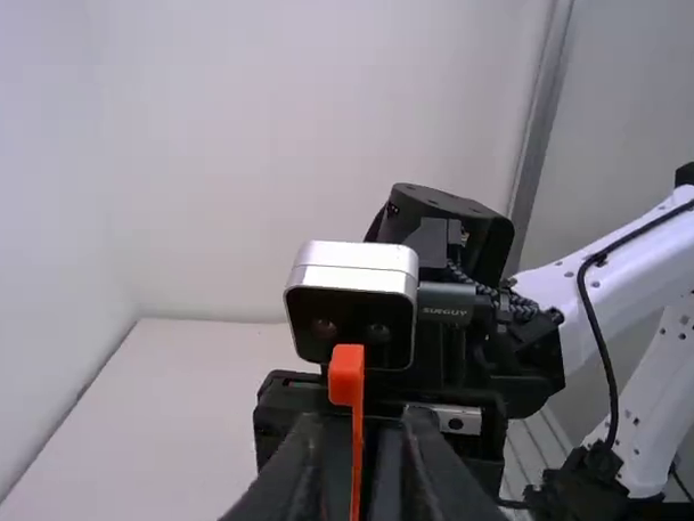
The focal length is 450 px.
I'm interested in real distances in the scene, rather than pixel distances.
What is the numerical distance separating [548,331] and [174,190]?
783 mm

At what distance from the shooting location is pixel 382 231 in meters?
0.237

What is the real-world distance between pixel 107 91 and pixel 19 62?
18.7 cm

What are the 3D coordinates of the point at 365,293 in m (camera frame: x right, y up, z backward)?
(0.006, -0.010, -0.137)

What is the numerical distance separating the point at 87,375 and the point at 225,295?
296 mm

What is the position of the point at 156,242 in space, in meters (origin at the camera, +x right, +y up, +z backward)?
(-0.389, 0.037, -0.920)

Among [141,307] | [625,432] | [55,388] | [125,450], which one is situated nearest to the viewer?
[625,432]

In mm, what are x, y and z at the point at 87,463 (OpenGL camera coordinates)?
(-370, -289, -633)

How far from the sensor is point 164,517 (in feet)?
1.848

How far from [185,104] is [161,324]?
46.6cm

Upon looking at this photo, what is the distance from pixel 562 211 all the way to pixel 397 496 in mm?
784

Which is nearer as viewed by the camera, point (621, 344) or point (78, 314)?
point (621, 344)

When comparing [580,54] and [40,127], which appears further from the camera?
[580,54]

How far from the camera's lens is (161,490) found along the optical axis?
0.597 meters

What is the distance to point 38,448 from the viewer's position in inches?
25.95

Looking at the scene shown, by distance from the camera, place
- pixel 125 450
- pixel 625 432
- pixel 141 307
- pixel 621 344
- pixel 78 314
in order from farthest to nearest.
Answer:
1. pixel 141 307
2. pixel 78 314
3. pixel 125 450
4. pixel 621 344
5. pixel 625 432

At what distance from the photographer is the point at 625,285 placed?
0.970 ft

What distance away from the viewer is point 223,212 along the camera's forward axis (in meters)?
0.900

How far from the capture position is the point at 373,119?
838 mm

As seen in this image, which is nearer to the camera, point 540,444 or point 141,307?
point 540,444

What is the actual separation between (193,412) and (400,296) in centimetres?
70.5

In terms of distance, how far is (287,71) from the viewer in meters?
0.802

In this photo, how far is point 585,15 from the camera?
0.736m
